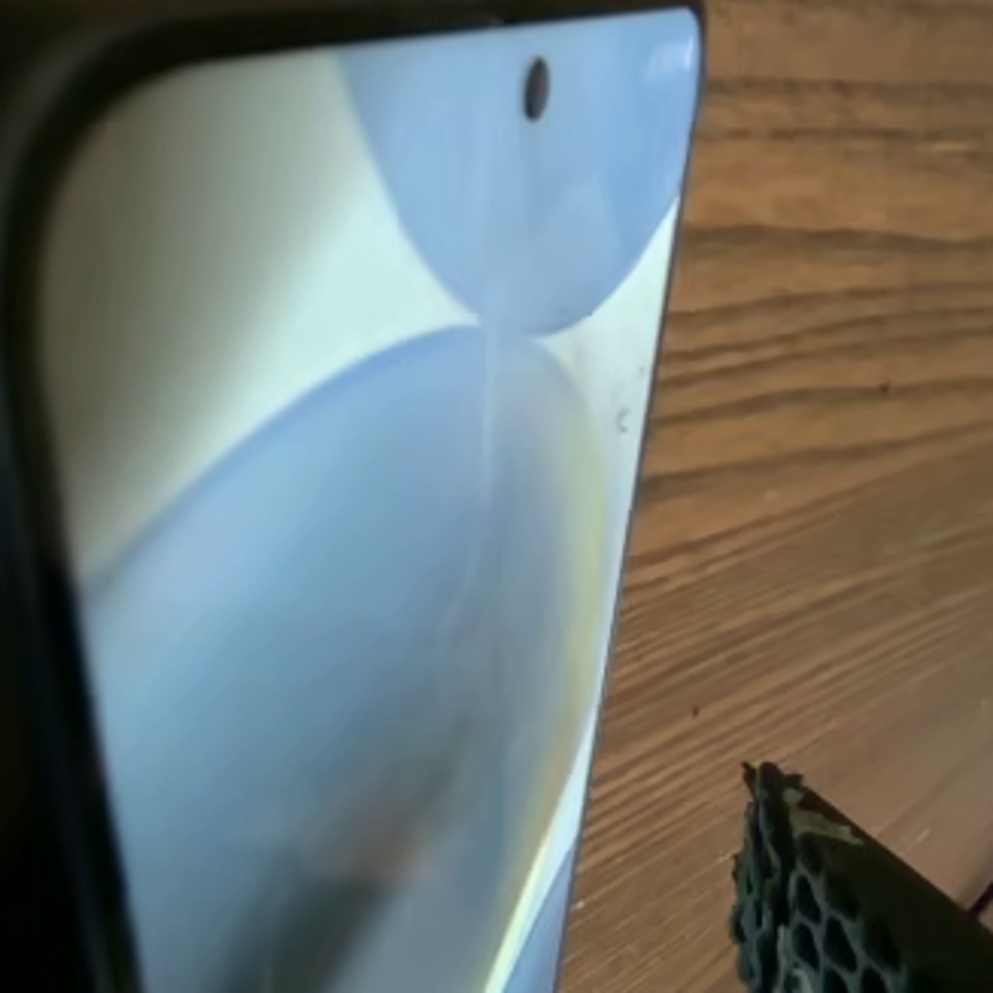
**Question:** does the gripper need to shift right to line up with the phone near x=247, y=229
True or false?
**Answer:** false

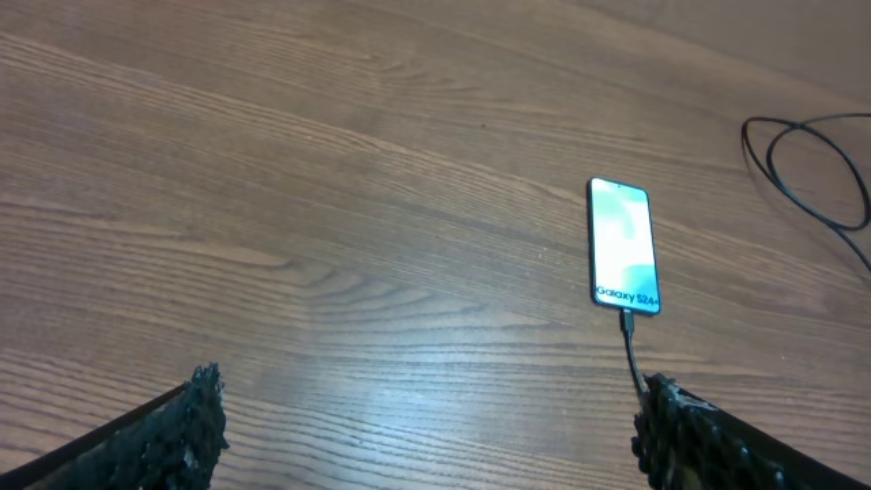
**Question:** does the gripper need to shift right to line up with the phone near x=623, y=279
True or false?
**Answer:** true

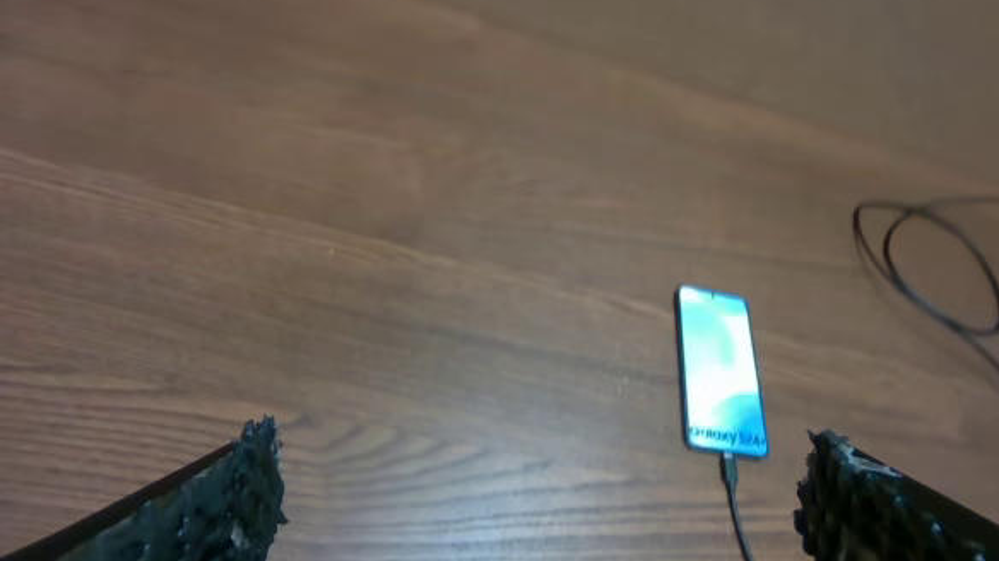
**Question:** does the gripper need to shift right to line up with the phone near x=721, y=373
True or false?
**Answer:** true

